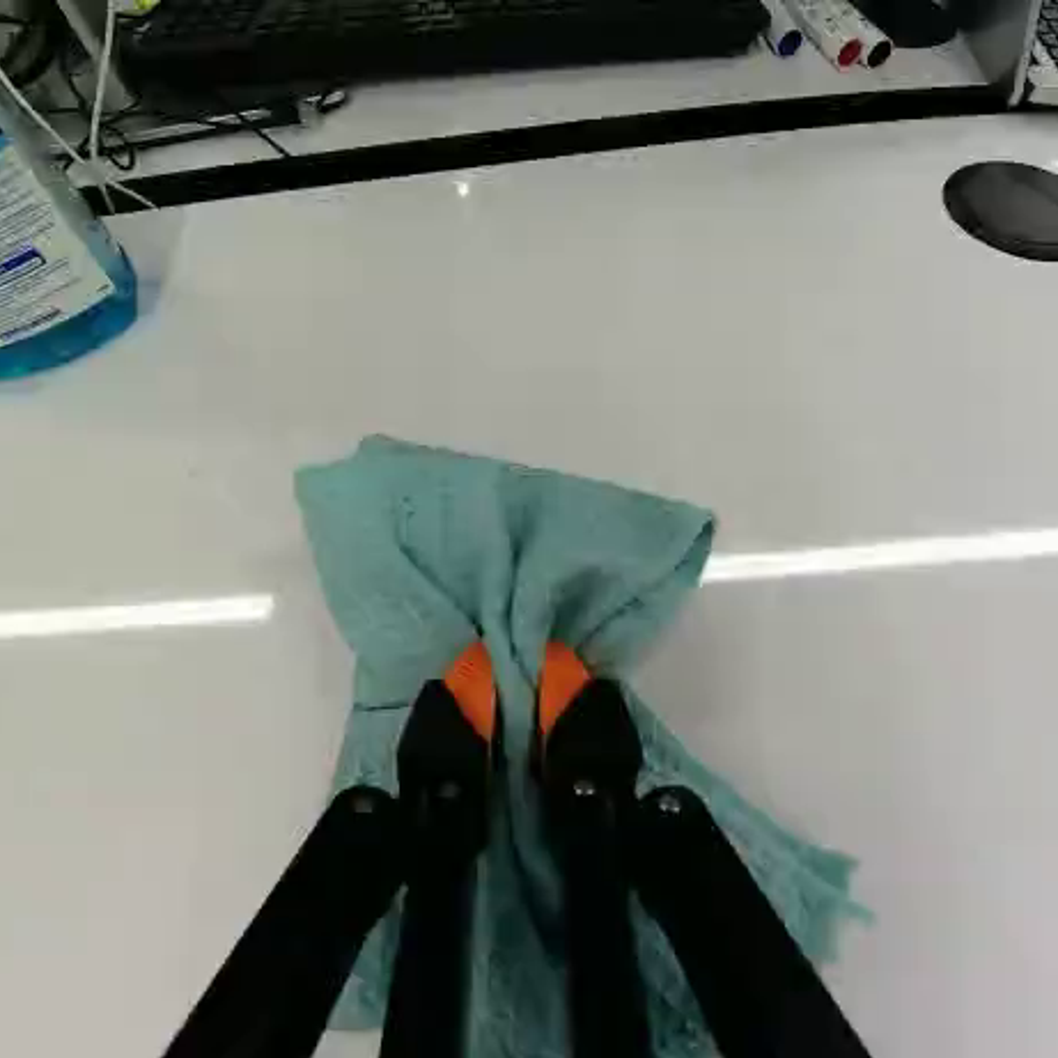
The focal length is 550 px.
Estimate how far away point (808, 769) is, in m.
0.192
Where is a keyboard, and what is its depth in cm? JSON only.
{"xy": [198, 44], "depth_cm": 36.1}
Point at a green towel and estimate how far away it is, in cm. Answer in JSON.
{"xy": [441, 549], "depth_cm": 16.7}
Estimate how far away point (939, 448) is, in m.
0.245
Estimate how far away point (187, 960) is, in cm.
17.4
